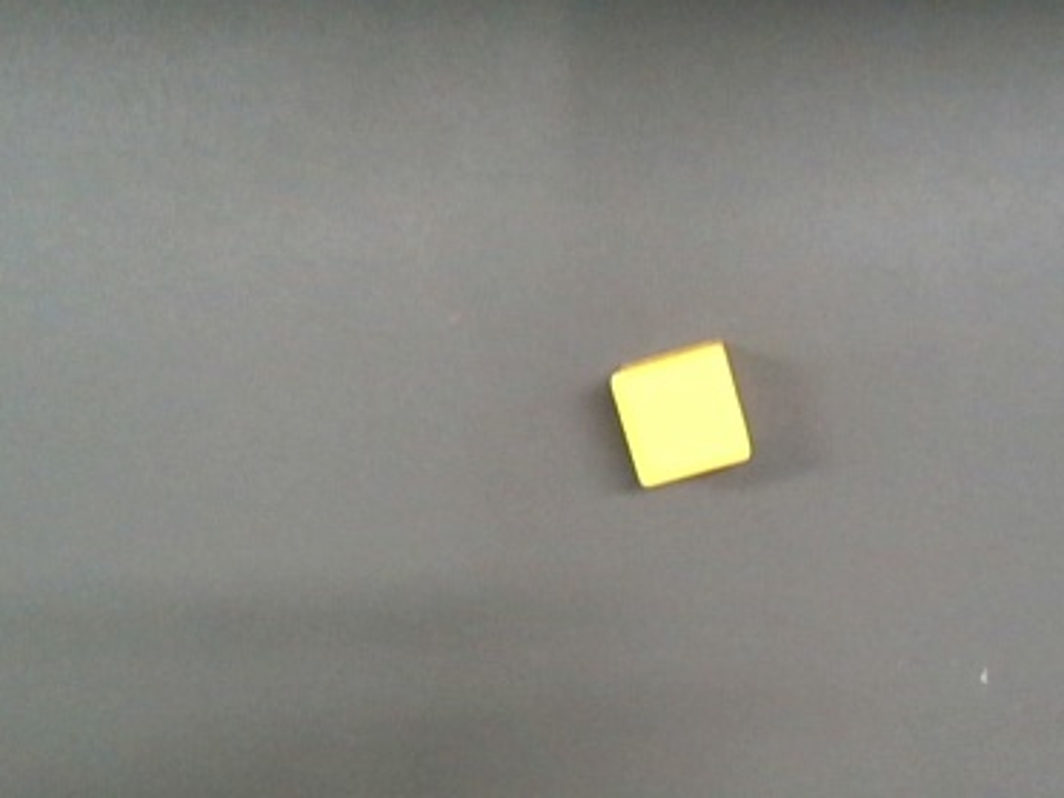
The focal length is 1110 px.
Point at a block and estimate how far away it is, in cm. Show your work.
Position in the image: (676, 396)
Opposite edges: (665, 356), (697, 472)
Size in the image = √((697 - 665)² + (472 - 356)²) = 120 px
Real size ≈ 5.2 cm
Distance = focal length × real size / size in the image = 1110 × 5.2 / 120 = 48.1 cm
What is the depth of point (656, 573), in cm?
54.1
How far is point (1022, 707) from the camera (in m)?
0.548
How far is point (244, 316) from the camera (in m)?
0.524
